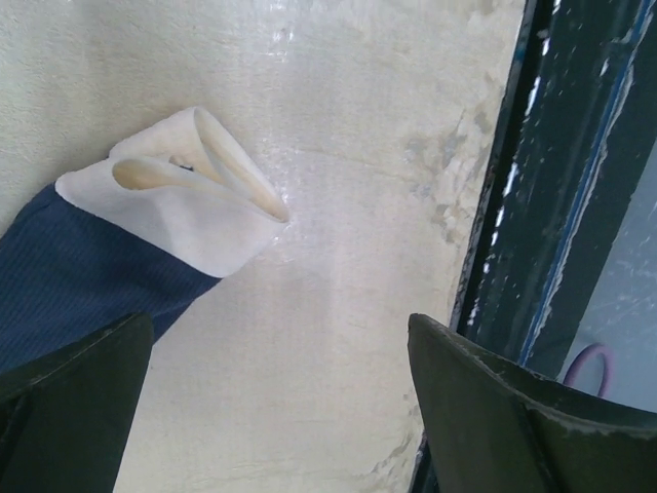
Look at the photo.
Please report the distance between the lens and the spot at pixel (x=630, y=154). 289 mm
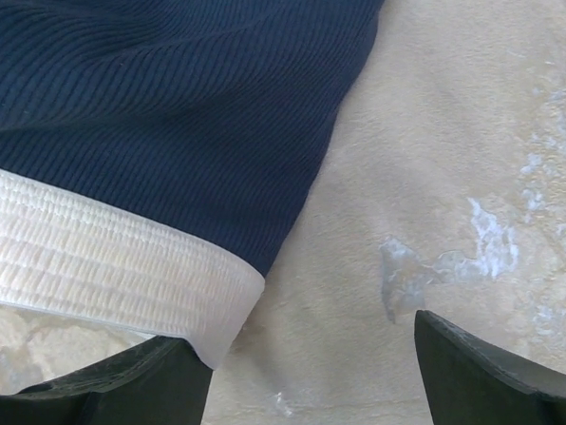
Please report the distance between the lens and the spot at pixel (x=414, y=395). 163 mm
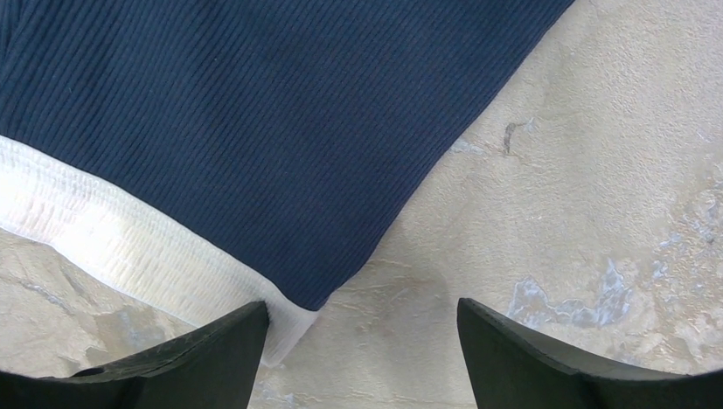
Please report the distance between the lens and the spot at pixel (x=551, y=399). 72 mm
